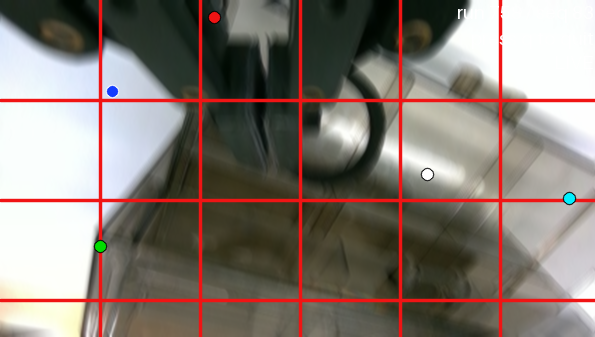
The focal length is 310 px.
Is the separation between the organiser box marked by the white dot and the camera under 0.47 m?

yes

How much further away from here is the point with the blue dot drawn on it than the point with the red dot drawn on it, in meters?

0.094 m

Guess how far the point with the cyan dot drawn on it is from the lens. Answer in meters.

0.218 m

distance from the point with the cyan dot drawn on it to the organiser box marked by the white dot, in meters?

0.112 m

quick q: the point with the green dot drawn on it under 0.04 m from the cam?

no

